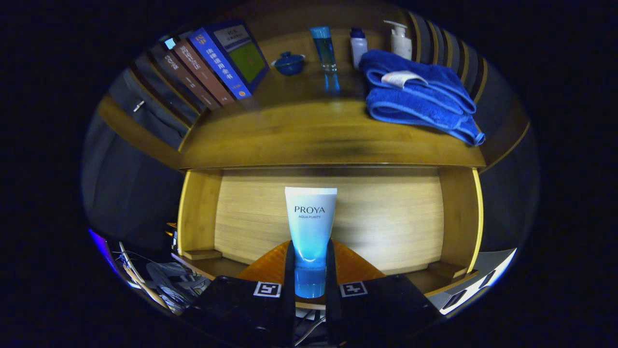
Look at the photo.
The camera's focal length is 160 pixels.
The estimated distance from the table at (309, 130) to the tube at (310, 232) is 0.15 m.
The estimated depth of the table at (309, 130) from the camera is 0.20 m.
Depth-wise, of the open drawer at (386, 217) and the spot at pixel (328, 163), the nearer is the spot at pixel (328, 163).
The straight-line distance between the open drawer at (386, 217) and the folded towel at (413, 99) is 0.20 m.
